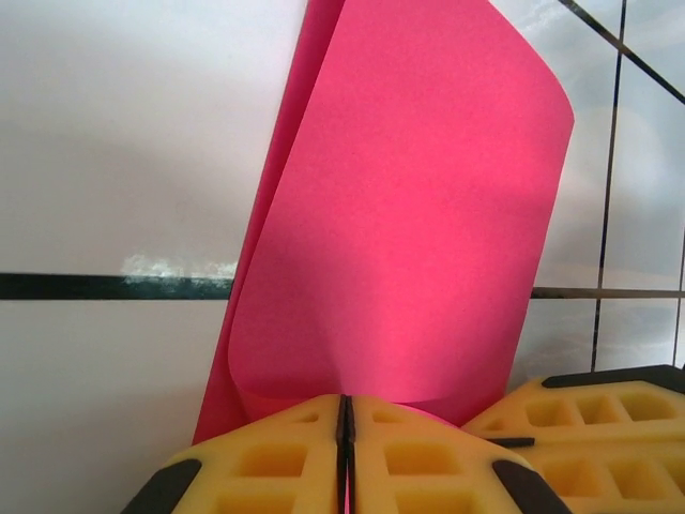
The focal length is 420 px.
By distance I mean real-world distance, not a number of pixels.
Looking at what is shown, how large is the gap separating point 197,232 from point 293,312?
0.03 metres

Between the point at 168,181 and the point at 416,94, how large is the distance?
0.07 m

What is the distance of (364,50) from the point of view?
0.09m

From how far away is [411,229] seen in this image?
0.11 metres

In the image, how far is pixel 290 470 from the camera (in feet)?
0.23

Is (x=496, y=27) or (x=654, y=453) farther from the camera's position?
(x=496, y=27)

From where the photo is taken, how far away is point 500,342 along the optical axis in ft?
0.43

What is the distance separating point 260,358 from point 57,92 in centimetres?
5.6

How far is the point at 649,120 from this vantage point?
19.1 cm

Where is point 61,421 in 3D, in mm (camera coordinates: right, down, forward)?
(-43, 25, 65)

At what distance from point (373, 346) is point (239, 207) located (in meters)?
0.05

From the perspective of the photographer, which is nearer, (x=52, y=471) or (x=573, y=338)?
(x=52, y=471)

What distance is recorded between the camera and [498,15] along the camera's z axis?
0.12 meters

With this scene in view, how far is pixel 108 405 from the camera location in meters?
0.07

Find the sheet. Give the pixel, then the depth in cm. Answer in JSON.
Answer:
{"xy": [407, 225], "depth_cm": 10.6}

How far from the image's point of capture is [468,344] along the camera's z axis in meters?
0.12

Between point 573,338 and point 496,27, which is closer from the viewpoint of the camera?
point 496,27

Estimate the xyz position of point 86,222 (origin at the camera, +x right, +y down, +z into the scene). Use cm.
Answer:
(-4.0, -0.6, 6.5)
